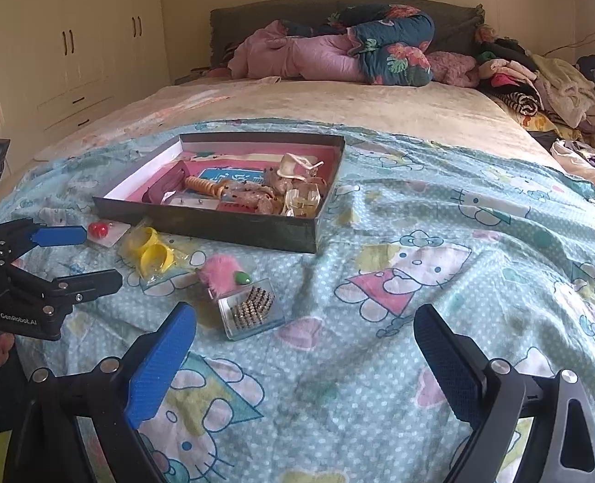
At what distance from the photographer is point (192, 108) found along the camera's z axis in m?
0.823

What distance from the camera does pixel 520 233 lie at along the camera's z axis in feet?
0.797

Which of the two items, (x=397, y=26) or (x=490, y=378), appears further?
(x=397, y=26)

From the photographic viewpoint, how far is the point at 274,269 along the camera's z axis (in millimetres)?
239

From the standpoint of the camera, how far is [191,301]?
0.720 ft

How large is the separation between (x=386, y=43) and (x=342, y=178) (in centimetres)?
110.0

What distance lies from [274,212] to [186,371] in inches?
6.56

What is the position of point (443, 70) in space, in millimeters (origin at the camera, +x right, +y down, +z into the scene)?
(826, -963, 1228)

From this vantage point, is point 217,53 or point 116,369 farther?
point 217,53

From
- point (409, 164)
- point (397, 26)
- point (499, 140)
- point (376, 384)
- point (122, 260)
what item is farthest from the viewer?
point (397, 26)

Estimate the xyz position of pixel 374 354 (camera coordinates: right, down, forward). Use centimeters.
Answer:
(4.9, 7.4, 16.8)

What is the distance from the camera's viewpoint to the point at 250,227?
257 mm

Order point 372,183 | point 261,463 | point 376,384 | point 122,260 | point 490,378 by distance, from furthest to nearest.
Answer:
point 372,183 → point 122,260 → point 376,384 → point 261,463 → point 490,378

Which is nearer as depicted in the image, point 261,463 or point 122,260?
point 261,463

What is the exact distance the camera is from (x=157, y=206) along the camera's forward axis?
10.74 inches

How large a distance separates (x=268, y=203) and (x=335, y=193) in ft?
0.320

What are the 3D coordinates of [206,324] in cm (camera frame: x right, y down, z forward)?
(-7.0, 6.5, 20.4)

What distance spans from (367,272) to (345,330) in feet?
0.183

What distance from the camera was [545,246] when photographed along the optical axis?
223mm

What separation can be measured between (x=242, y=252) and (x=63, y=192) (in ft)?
1.542

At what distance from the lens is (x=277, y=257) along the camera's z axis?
0.819ft

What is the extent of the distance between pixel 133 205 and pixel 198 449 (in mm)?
260

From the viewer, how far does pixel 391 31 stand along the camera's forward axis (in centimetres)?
99.8
